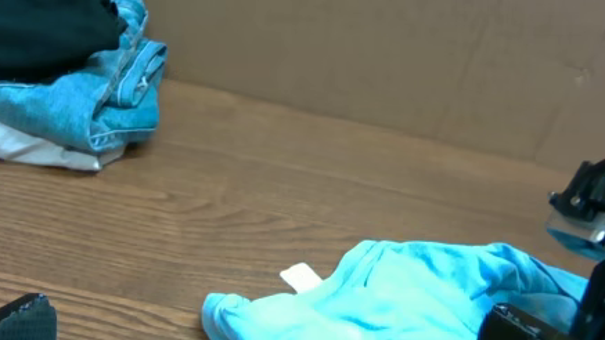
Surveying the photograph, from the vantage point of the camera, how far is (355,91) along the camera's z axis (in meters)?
0.605

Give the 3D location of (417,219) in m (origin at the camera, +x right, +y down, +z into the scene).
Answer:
(0.113, 0.049, 0.458)

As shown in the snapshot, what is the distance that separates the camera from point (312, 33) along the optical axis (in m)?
0.566

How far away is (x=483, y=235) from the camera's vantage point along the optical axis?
0.462 meters

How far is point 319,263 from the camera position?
0.365 meters

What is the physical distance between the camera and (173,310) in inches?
11.40

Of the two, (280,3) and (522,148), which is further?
(522,148)

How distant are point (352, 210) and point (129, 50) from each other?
279 millimetres

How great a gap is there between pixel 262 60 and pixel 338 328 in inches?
15.35

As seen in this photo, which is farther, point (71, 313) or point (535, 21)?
point (535, 21)

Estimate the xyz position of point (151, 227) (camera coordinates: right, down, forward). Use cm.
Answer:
(-11.9, 4.5, 34.9)

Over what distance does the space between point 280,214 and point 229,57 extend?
271 mm

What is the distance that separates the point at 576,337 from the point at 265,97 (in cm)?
44.3

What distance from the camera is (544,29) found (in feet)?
1.841

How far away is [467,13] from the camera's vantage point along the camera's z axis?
1.806 ft

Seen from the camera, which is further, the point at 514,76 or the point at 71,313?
the point at 514,76

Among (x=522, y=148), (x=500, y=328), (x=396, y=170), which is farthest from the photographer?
(x=522, y=148)

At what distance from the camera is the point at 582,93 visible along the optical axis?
60.3 cm

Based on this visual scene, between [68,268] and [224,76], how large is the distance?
0.363 metres

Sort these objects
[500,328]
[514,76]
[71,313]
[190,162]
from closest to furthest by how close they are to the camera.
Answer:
[500,328], [71,313], [190,162], [514,76]

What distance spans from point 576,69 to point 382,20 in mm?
256

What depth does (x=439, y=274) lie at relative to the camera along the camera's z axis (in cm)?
34.7

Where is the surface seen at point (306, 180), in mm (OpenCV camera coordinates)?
(3, 10, 467)
